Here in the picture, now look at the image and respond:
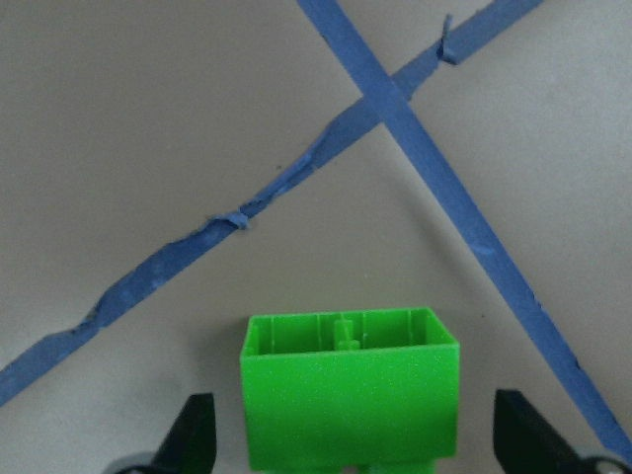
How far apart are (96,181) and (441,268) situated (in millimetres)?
117

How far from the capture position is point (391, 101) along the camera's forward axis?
0.481 feet

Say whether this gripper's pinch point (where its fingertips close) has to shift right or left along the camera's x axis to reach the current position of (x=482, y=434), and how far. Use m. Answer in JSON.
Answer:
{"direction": "right", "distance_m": 0.050}

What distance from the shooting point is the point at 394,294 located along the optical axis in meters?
0.159

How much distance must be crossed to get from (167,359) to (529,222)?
0.133 meters

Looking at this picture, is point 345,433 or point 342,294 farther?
point 342,294

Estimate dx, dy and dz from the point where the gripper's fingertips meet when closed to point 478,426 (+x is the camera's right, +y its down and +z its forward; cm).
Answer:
(4.8, 1.3, 1.1)

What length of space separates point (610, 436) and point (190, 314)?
6.49 inches

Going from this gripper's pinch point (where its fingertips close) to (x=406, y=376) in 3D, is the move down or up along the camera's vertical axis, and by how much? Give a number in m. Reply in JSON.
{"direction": "up", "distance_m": 0.018}

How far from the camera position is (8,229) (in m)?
0.148

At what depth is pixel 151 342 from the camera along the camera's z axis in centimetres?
15.8

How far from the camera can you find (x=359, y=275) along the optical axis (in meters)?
0.157

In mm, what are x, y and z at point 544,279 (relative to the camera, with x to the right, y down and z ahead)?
(79, 15, 161)

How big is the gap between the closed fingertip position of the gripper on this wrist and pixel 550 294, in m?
0.080

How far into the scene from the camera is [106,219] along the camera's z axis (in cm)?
14.9

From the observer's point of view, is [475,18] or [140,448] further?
[140,448]

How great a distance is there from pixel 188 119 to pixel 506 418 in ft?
0.436

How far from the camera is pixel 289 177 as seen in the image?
14.9cm

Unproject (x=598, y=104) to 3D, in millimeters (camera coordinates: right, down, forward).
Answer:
(92, -44, 150)

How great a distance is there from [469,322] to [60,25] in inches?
6.42

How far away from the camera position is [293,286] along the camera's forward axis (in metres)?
0.157

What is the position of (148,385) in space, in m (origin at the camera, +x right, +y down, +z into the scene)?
(-0.059, 0.052, 0.161)

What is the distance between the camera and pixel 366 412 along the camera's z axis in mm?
132

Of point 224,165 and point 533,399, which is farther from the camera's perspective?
point 533,399
